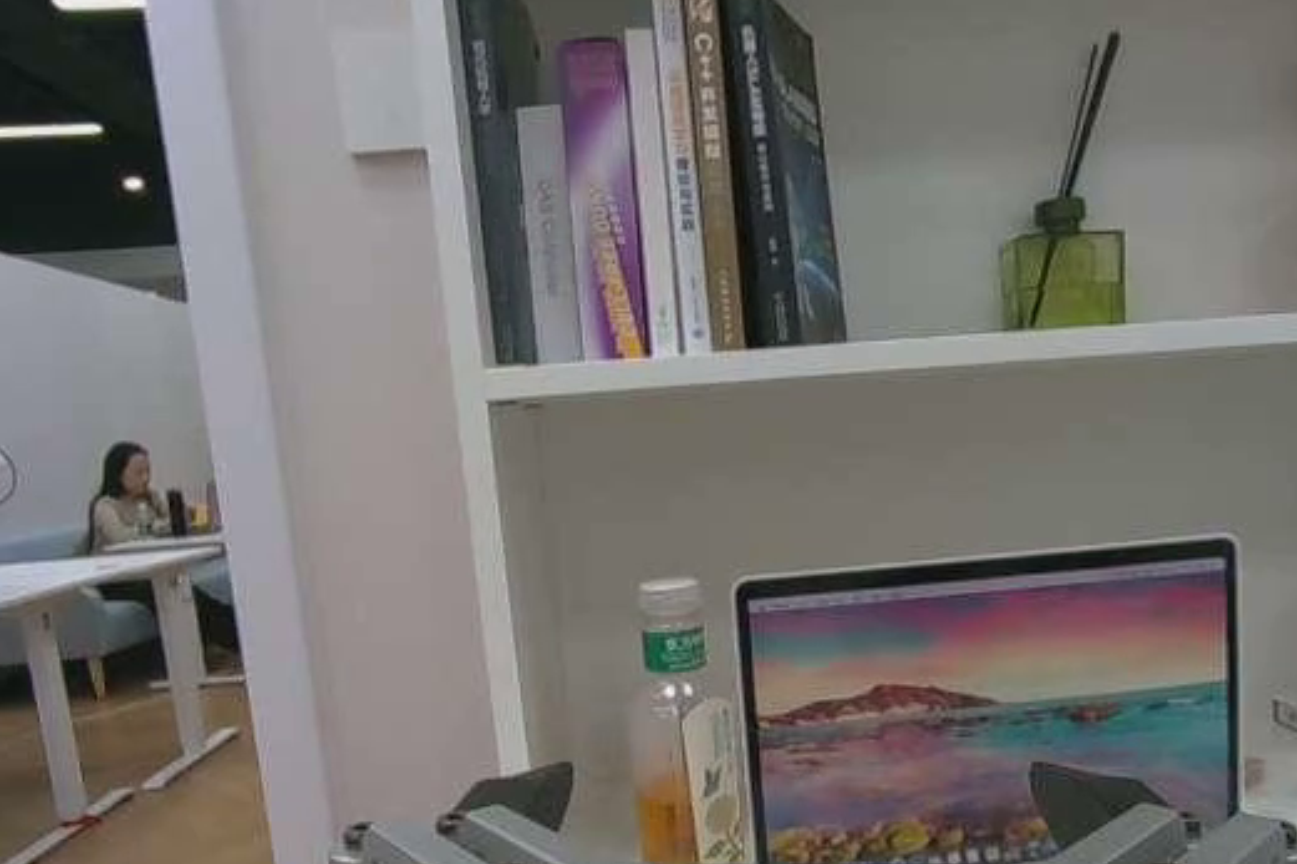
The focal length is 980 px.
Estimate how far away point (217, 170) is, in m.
0.759
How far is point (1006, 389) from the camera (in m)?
0.846
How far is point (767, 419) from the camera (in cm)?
83.0
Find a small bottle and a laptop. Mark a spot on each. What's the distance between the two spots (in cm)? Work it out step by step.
Small bottle: pixel (1061, 270), depth ≈ 79.5 cm
Laptop: pixel (907, 690), depth ≈ 56.6 cm
Offset in the image plane ≈ 35.1 cm
Depth offset = 79.5 − 56.6 = 22.9 cm
Total distance = √(offset in the image plane² + depth offset²) = √(35.1² + 22.9²) = 41.9 cm
